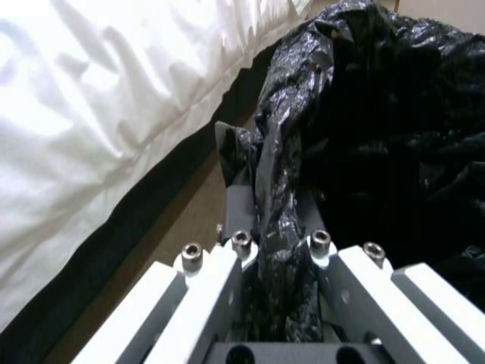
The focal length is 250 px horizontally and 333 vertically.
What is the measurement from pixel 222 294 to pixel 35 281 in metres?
0.286

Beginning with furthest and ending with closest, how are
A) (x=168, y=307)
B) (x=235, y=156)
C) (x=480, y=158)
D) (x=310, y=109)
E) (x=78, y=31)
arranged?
(x=78, y=31), (x=480, y=158), (x=235, y=156), (x=310, y=109), (x=168, y=307)

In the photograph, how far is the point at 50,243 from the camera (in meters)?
0.270

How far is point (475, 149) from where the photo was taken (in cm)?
16.1

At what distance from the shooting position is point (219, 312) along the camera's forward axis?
3.08 inches

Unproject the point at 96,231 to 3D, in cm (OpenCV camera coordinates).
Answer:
(-22.0, 5.7, 37.0)

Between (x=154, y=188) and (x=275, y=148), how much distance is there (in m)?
0.419

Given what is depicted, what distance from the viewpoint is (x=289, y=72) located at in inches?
4.49

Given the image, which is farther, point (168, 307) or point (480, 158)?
point (480, 158)

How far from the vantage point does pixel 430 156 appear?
172 millimetres

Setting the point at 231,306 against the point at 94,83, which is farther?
the point at 94,83

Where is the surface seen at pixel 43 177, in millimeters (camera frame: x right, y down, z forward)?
(-194, -3, 240)

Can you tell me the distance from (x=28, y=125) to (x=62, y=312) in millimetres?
224

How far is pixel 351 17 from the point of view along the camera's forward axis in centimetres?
13.1

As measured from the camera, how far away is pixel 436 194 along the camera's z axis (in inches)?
7.00

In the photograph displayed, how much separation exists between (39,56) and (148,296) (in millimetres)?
248

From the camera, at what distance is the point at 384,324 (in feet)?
0.224
